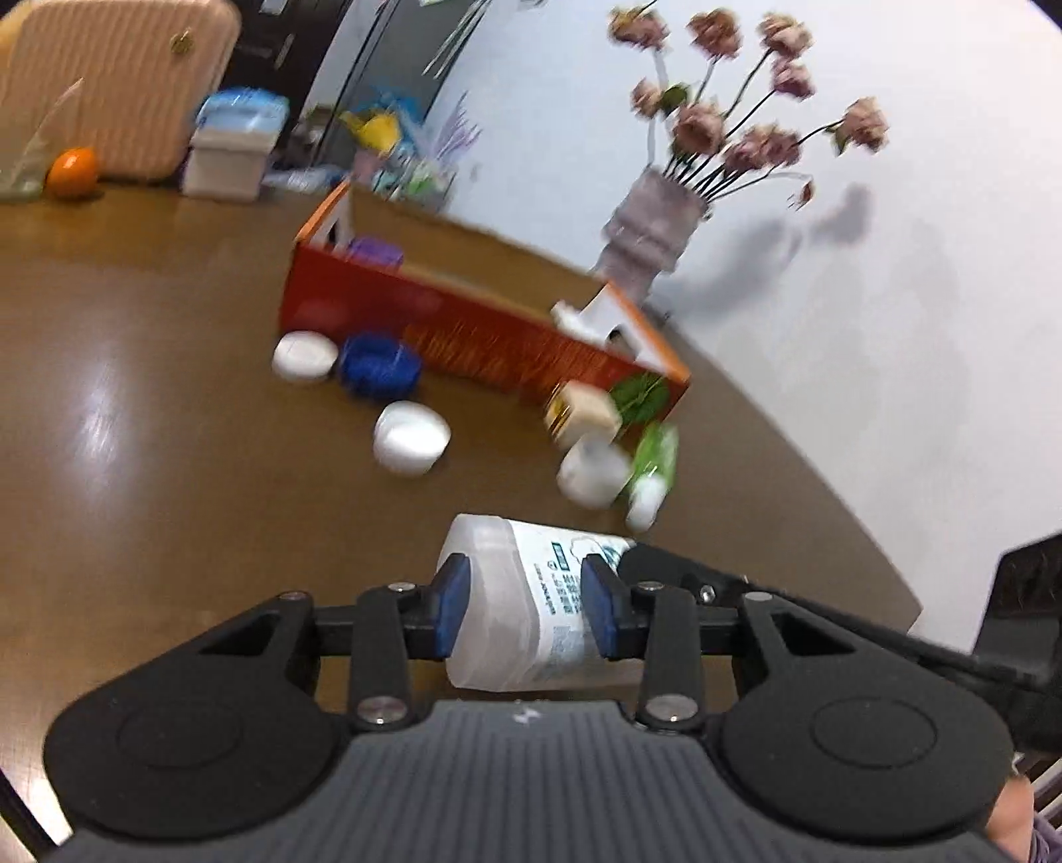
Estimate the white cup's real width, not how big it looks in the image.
4.4 cm

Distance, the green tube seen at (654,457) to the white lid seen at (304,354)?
25.2 cm

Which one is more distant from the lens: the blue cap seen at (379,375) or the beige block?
the beige block

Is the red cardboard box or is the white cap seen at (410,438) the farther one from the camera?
the red cardboard box

